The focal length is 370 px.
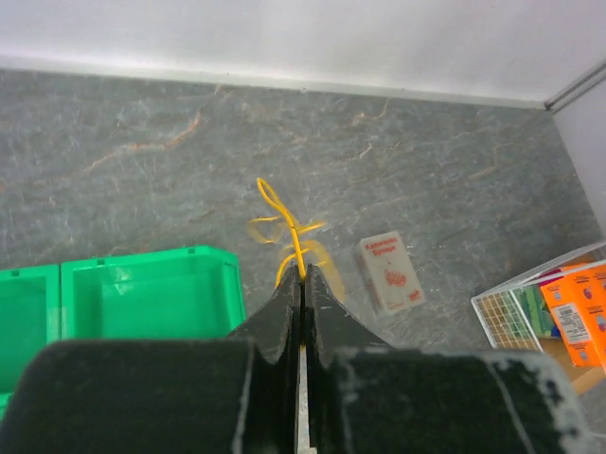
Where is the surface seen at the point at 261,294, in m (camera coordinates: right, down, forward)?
(-0.062, 0.087, 0.486)

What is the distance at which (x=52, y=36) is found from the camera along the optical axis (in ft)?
1.591

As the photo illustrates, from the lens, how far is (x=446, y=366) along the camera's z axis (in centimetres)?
3.2

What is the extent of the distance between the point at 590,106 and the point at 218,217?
0.800m

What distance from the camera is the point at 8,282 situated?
348mm

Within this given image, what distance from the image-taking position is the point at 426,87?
714 mm

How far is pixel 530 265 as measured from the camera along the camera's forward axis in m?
0.643

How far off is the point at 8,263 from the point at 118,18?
1.087 feet

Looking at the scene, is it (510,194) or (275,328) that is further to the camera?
(510,194)

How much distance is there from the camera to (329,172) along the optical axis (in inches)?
22.93

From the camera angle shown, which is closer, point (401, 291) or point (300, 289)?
point (300, 289)

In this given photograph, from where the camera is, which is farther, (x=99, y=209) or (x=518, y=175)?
(x=518, y=175)

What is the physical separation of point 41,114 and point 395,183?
51.6 cm

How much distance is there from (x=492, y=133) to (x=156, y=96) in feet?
2.027

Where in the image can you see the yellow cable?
[294, 242]

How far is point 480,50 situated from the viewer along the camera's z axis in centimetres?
65.2

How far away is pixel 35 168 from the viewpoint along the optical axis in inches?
17.91

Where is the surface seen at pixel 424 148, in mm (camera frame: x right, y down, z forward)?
(207, -143, 661)
